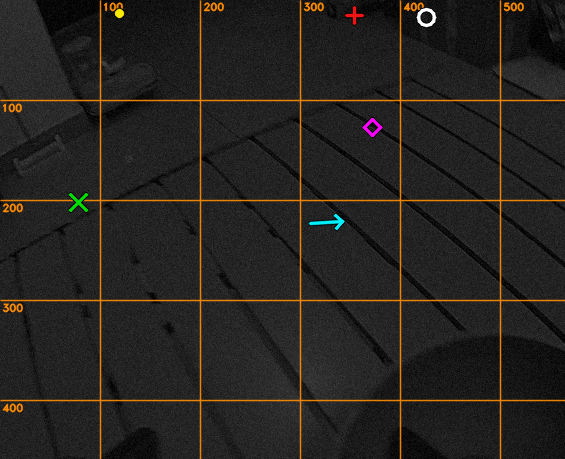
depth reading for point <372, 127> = 1.7 ft
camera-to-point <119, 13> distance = 10.8 ft
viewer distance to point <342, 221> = 1.4 ft
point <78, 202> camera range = 4.7 ft
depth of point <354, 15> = 7.4 ft
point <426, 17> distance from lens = 6.0 ft
